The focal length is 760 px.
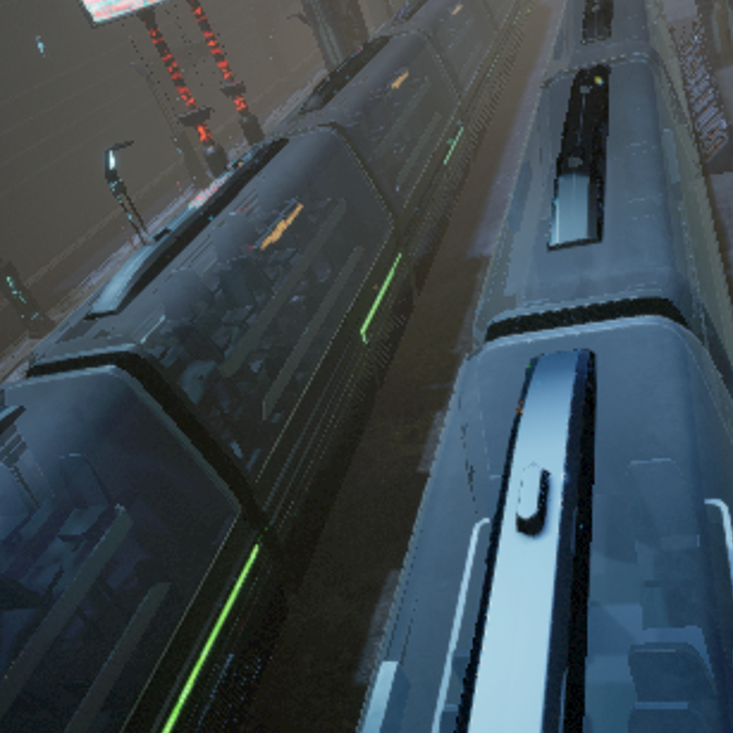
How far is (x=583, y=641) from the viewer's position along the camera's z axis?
4270 millimetres

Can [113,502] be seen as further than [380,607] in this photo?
No

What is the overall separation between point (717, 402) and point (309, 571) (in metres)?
9.17

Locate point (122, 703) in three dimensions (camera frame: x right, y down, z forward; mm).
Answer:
(-2650, 3725, 9849)

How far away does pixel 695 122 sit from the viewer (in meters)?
20.7

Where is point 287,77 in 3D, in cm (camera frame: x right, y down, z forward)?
(-496, -1891, 4887)

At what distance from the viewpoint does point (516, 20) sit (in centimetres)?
3458

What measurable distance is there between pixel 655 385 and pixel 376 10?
110ft

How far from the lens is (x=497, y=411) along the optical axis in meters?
7.66

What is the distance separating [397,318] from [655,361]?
10.7 m

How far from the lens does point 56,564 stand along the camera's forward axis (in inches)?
368

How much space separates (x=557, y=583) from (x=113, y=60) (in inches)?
1478

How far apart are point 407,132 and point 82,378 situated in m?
16.9

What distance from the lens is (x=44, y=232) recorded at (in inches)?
1267

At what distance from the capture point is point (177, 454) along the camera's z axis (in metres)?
10.7

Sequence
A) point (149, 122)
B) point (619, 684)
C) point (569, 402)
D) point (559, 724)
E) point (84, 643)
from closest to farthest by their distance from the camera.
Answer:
point (559, 724), point (569, 402), point (619, 684), point (84, 643), point (149, 122)

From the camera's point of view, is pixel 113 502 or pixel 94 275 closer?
pixel 113 502

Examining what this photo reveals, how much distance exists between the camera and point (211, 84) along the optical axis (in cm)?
4310

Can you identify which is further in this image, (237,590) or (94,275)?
(94,275)

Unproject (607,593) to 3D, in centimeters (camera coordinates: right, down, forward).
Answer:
(209, 190, 658)

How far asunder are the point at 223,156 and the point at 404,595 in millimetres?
13742

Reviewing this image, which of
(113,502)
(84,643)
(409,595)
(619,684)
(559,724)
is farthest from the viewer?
(409,595)

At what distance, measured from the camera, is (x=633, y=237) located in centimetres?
920
